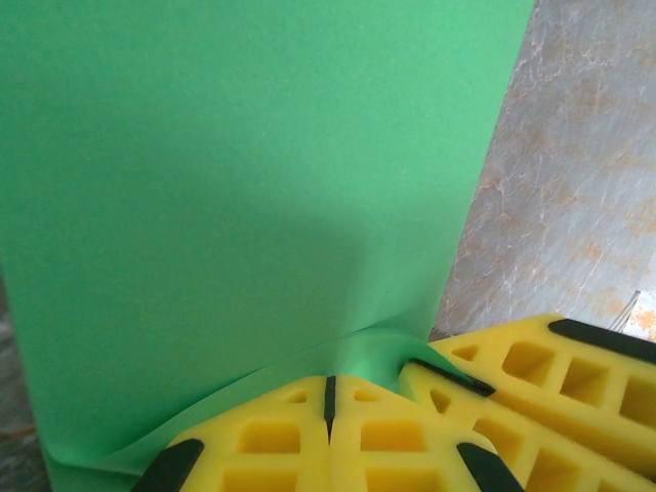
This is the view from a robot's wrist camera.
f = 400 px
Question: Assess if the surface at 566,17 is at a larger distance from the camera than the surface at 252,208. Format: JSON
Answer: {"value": true}

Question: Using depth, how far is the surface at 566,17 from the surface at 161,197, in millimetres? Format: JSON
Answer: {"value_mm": 120}

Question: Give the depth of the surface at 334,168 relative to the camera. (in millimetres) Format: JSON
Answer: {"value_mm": 70}

